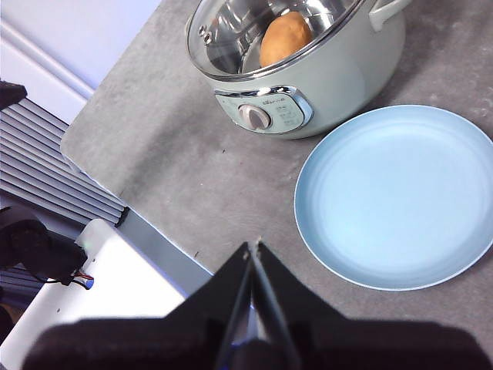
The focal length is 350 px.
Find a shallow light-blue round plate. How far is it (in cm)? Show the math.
Pixel: (394, 192)
Edges: (393, 106), (393, 290)
Size in the image = 290 - 106 = 184 px
Physical size ≈ 19.7 cm
Distance = focal length · physical size / size in the image = 350 · 19.7 / 184 = 37.5 cm
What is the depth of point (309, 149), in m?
0.45
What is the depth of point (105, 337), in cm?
5.4
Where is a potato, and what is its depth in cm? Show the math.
Pixel: (288, 34)
Edges: (260, 48), (307, 25)
Size in the image = √((307 - 260)² + (48 - 25)²) = 52 px
Physical size ≈ 6.0 cm
Distance = focal length · physical size / size in the image = 350 · 6.0 / 52 = 40.4 cm
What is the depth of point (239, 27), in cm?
49.0
